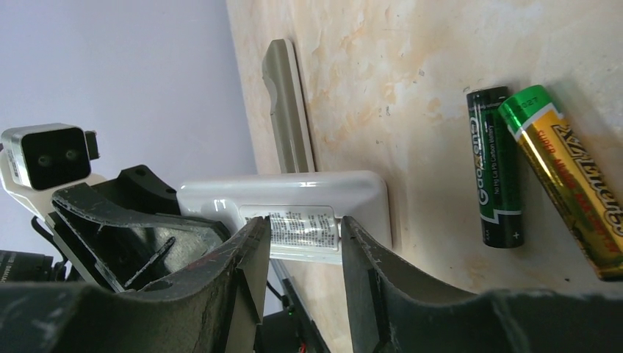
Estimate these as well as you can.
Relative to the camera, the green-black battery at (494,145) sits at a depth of 8 centimeters.
